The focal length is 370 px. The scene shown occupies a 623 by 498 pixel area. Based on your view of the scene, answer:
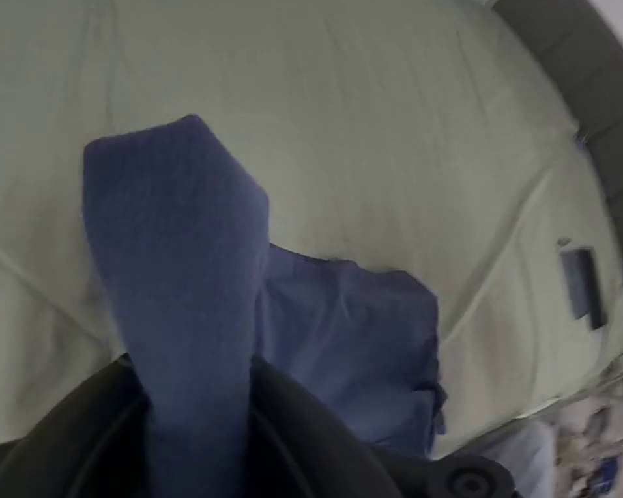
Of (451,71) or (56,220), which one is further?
(451,71)

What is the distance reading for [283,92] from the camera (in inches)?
14.56

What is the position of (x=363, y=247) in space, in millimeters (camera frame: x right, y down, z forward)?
(49, -1, 349)

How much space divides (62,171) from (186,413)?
0.25 meters

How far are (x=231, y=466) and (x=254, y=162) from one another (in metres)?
0.28

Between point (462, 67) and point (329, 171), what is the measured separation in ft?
1.32

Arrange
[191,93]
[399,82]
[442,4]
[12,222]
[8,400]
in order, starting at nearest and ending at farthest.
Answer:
[8,400]
[12,222]
[191,93]
[399,82]
[442,4]

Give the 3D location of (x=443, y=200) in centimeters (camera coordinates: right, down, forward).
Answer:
(15.6, -5.0, 42.3)

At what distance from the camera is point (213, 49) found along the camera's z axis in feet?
1.15

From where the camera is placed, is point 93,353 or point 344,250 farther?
point 344,250

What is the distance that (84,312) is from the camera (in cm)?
22.3

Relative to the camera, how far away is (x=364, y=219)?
36.0 centimetres

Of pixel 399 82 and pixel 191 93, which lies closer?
pixel 191 93

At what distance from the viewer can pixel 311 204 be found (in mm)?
337

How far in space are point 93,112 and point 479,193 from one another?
0.46 metres

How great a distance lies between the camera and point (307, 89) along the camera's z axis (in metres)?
0.39

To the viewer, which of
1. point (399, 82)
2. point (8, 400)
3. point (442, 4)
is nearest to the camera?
point (8, 400)

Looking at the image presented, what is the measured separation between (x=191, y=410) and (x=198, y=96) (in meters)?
0.31

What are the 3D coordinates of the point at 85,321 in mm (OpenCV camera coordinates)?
(-151, 57, 221)

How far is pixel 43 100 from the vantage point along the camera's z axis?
0.25 m

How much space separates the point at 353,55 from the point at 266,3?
13.7 centimetres

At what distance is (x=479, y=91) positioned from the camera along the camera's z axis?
564 mm

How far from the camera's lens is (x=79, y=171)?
0.814ft
